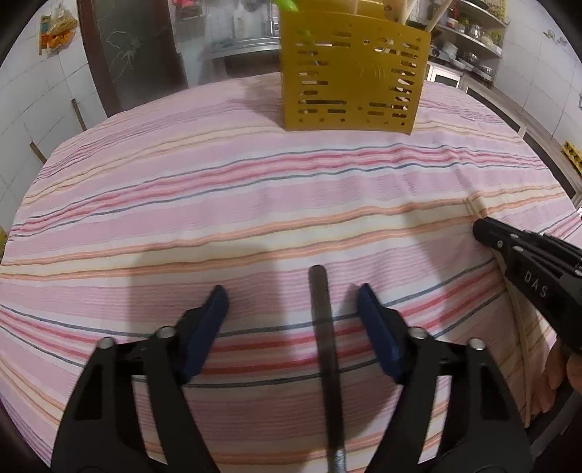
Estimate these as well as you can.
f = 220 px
1. Looking at this photo, what's the depth of the yellow slotted utensil holder at (351,78)?
Around 6.9 inches.
2. Check which of the spot at (329,99) and the spot at (148,333) is farther from the camera.
The spot at (329,99).
3. Estimate the distance between the camera and the dark metal rod at (325,349).
Around 4.0 inches.
4. How far are the yellow slotted utensil holder at (351,78) and the spot at (332,94) from each other?
Around 1.0 inches.
5. Are the camera and the spot at (332,94) more than 17 inches apart?
No.
6. depth of the spot at (294,259)
Around 5.3 inches.
